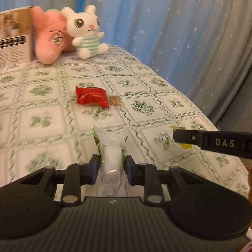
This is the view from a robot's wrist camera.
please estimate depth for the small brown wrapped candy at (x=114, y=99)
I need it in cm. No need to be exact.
It's roughly 28 cm from the lens.

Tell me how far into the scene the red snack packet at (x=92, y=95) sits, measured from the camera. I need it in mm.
That's 246 mm.

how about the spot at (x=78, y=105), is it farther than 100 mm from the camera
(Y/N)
Y

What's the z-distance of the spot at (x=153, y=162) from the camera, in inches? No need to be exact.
It's 8 in away.

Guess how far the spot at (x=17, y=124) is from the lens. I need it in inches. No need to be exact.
Depth: 7 in.

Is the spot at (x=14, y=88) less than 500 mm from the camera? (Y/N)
Y

